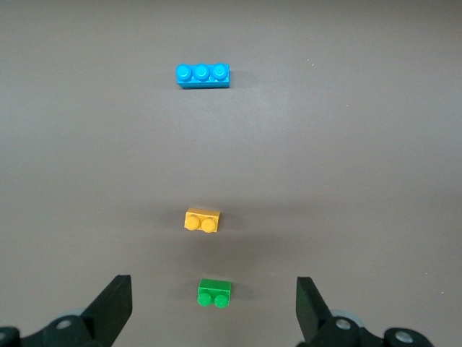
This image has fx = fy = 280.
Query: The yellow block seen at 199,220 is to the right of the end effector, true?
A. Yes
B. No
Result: B.
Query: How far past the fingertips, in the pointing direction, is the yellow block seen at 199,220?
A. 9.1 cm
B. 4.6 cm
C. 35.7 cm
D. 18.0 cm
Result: C.
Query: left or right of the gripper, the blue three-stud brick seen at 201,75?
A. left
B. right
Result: A.
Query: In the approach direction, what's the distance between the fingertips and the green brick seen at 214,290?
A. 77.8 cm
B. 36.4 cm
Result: B.
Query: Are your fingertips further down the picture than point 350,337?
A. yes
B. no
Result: B.
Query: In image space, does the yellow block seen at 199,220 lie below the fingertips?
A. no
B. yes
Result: A.
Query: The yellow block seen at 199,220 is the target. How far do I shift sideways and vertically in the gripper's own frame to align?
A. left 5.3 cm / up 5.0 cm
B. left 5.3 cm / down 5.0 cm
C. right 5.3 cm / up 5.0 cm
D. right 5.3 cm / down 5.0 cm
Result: B.
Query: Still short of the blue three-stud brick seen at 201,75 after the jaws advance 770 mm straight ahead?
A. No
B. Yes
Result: A.
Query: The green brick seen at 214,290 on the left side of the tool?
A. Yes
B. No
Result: A.
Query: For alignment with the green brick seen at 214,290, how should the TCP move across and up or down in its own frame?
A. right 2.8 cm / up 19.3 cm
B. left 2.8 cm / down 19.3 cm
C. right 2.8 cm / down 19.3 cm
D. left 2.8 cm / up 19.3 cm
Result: B.
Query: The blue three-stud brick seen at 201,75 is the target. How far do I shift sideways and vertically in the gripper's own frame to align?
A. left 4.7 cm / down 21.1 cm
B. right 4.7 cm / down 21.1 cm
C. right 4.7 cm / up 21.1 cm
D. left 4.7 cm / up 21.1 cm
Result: D.
